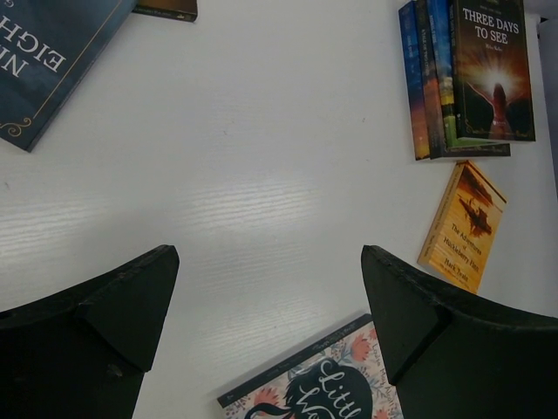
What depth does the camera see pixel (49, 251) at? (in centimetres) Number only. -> 26.5
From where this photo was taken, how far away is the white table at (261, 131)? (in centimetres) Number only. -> 35.7
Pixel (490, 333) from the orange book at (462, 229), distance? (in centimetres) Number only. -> 46.6
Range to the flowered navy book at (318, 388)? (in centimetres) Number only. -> 34.9
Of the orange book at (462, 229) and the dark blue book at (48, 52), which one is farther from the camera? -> orange book
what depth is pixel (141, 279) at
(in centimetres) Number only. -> 11.3
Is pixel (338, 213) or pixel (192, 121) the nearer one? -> pixel (192, 121)
